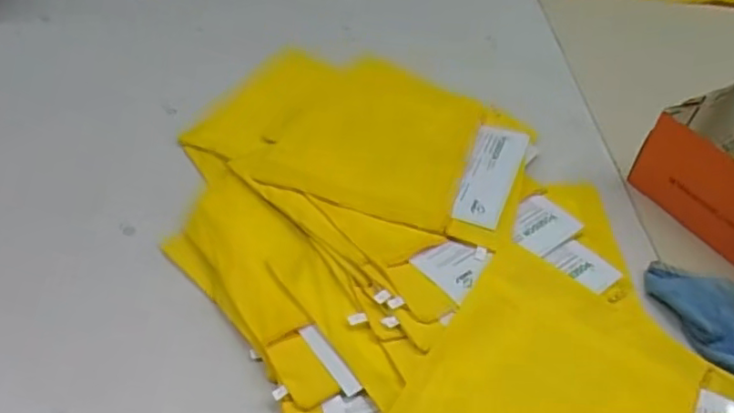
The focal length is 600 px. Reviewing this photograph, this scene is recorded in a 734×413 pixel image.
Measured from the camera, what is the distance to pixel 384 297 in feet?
1.921

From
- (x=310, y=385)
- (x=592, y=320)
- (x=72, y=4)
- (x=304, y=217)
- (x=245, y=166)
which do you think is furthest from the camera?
(x=72, y=4)

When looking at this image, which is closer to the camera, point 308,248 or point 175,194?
point 308,248

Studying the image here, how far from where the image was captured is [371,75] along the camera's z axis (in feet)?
2.935

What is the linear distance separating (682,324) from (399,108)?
1.426ft

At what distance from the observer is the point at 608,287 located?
0.636m

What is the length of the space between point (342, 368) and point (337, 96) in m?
0.421

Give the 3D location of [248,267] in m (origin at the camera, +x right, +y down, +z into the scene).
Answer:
(-0.123, 0.064, 0.624)

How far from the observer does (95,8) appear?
1.075 metres

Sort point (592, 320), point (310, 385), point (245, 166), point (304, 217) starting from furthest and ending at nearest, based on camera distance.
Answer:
point (245, 166), point (304, 217), point (592, 320), point (310, 385)

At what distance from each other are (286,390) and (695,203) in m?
0.528

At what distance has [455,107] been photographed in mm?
839

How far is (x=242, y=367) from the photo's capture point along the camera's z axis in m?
0.563

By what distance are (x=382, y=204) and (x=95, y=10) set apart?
699mm

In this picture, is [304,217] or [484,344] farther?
[304,217]

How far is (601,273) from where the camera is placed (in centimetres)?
64.9

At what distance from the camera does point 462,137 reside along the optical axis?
0.798 m

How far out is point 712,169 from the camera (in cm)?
69.6

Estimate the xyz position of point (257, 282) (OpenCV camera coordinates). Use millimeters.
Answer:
(-111, 77, 612)

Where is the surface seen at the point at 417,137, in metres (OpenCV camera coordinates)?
(0.067, -0.091, 0.798)

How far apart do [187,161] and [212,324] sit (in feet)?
0.813

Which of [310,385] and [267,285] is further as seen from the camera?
[267,285]

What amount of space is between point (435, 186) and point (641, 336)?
28.3cm
